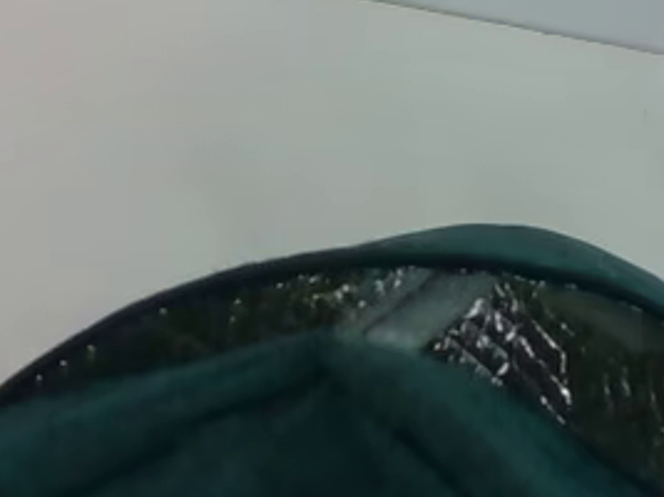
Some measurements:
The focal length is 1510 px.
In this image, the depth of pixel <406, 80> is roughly 61.4 cm.
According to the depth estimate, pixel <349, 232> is 54.0 cm from the camera.
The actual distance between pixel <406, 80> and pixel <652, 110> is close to 16.6 cm.
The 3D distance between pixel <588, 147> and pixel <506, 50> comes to 5.6 cm.
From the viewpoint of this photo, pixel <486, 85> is 64.7 cm away.
